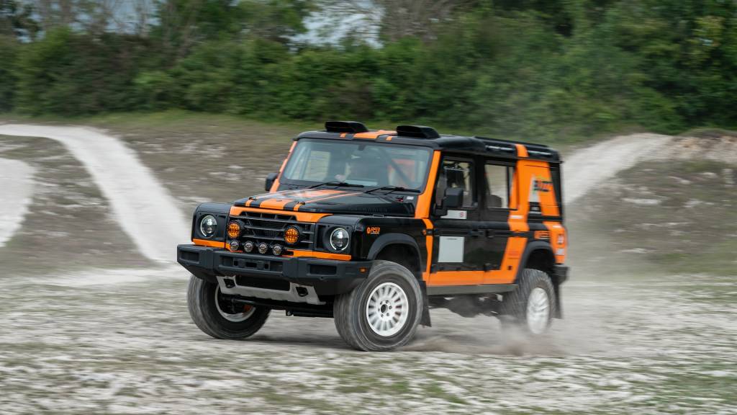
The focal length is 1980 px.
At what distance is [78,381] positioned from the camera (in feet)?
43.3

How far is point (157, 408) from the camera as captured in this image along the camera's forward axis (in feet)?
40.1

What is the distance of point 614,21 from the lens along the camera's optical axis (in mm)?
67800

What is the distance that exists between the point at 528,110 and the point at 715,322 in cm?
3740

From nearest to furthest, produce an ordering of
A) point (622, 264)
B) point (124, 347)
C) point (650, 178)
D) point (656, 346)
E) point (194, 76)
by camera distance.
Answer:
point (124, 347), point (656, 346), point (622, 264), point (650, 178), point (194, 76)

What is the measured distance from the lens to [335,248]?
16.7 metres

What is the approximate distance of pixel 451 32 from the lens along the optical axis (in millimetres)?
66126

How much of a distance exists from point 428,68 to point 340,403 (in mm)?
52045

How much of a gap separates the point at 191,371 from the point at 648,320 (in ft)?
38.5

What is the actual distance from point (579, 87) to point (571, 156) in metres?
8.47

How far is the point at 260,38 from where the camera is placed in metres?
67.9

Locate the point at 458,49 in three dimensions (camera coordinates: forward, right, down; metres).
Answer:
(65.53, 2.99, -5.23)

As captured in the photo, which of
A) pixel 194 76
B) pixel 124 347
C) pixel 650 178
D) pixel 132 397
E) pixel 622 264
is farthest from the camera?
pixel 194 76

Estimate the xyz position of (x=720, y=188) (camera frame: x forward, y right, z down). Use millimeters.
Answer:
(49027, 8727, -472)

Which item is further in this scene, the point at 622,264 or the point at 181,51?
the point at 181,51

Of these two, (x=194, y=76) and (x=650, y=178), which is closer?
(x=650, y=178)

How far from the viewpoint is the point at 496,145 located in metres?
21.0

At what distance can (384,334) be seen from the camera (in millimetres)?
17264

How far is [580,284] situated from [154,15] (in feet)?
138

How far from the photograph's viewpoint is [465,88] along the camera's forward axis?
210 feet

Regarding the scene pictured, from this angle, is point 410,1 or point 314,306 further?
point 410,1

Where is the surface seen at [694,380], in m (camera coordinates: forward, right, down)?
(16.11, 2.66, 1.40)

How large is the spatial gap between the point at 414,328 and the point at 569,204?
29849 mm
